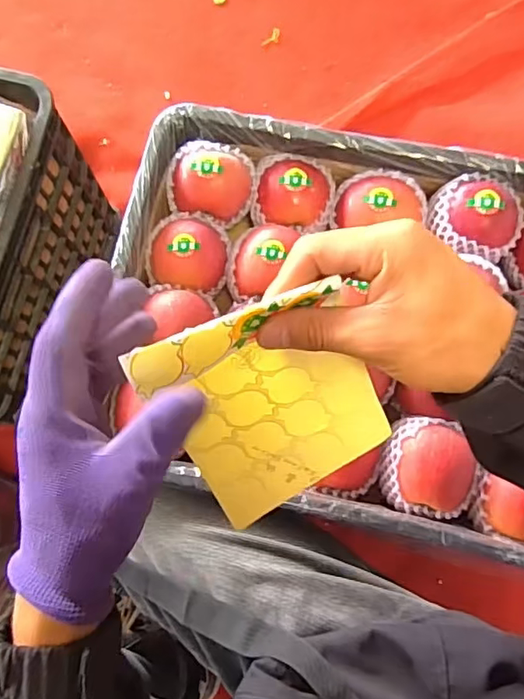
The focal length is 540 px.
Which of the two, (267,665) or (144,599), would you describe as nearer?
(267,665)

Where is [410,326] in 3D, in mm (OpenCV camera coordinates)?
(67, -9, 255)

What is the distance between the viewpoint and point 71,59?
922 millimetres

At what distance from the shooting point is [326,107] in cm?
90.9

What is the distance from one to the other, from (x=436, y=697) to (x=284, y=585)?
14.2 cm

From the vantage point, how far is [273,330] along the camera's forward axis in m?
0.28

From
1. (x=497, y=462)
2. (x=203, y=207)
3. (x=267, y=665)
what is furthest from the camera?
(x=203, y=207)

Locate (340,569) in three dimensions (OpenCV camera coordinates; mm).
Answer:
(67, 198, 474)

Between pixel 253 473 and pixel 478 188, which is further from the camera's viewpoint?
pixel 478 188

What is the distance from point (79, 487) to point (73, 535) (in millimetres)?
23

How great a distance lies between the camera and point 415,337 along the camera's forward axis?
25.6cm

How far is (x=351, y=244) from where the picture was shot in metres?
0.26

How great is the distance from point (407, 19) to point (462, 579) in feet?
2.85

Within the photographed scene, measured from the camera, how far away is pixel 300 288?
0.27 meters

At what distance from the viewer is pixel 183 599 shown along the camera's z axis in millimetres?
472

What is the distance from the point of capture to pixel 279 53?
0.92 metres

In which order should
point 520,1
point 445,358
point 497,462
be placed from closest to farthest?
point 445,358 < point 497,462 < point 520,1

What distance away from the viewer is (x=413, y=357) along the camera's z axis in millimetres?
260

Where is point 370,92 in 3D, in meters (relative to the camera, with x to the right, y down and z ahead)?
(0.162, -0.389, 0.873)

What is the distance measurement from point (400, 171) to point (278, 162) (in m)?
0.12

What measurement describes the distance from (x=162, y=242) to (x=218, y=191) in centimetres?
7.8

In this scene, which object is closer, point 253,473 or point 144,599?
point 253,473

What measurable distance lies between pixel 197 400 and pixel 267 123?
1.335 ft
